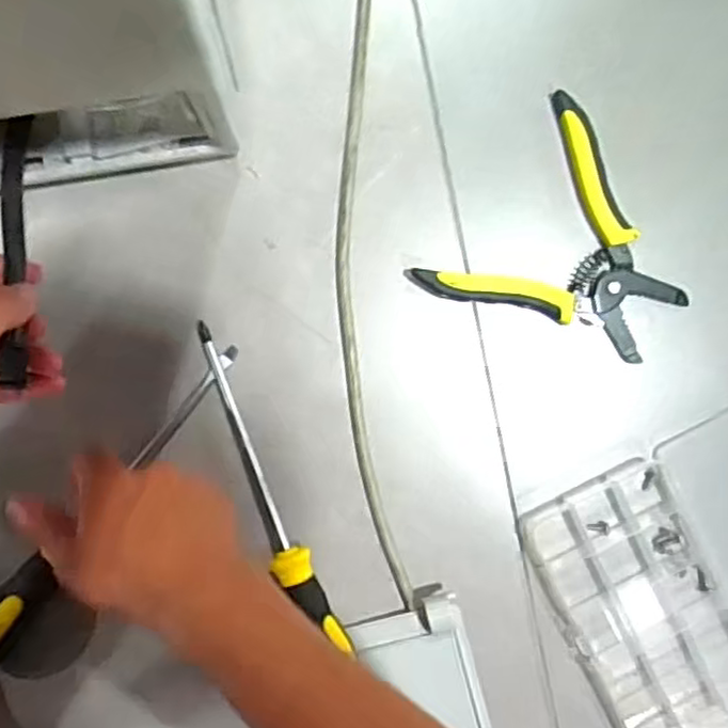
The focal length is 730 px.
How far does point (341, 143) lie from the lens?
45.2 centimetres

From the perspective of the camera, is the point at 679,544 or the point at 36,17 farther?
the point at 679,544

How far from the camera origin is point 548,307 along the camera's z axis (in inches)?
17.89

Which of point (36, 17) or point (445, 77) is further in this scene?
point (445, 77)

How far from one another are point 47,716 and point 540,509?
0.33m

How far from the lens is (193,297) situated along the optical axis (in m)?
0.45

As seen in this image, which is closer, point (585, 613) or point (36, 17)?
point (36, 17)

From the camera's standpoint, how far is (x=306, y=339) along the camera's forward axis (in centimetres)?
45.8

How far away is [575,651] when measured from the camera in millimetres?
464

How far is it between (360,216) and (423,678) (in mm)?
292

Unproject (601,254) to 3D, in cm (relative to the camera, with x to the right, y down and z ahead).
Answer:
(15.0, -6.9, 46.0)

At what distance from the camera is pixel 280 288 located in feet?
1.50

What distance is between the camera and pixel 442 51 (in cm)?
46.1

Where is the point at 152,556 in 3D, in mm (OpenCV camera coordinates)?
(-97, 88, 335)

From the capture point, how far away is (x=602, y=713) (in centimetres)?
46.0

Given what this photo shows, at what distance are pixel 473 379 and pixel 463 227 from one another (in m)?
0.10

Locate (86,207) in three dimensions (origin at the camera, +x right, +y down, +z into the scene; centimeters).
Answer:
(-16.7, -9.4, 44.1)

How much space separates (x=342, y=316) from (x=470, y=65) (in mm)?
177

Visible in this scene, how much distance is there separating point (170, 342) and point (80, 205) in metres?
0.10

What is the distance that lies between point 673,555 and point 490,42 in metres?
0.34

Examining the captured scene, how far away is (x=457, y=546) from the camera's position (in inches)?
18.35
